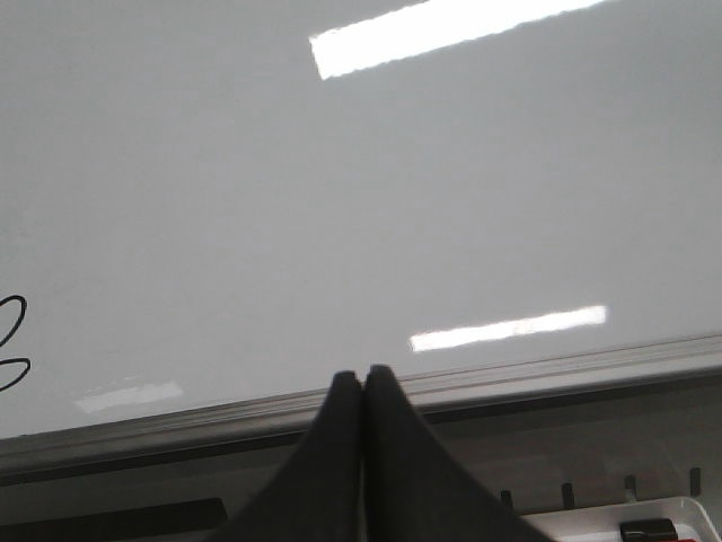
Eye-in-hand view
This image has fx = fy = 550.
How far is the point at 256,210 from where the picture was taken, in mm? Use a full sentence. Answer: From the lens, the point at 256,210 is about 343 millimeters away.
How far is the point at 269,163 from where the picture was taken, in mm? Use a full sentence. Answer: From the lens, the point at 269,163 is about 347 millimeters away.
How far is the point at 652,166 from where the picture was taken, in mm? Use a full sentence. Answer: From the lens, the point at 652,166 is about 305 millimeters away.
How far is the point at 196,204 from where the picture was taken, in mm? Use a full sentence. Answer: From the lens, the point at 196,204 is about 351 millimeters away.
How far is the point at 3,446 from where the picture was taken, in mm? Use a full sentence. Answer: From the lens, the point at 3,446 is about 345 millimeters away.
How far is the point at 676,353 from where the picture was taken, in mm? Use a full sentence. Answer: From the lens, the point at 676,353 is about 286 millimeters away.
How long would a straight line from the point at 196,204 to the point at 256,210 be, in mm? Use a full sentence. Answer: From the point at 196,204 to the point at 256,210 it is 40 millimeters.
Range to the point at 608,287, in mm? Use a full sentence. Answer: The distance from the camera to the point at 608,287 is 299 millimeters.
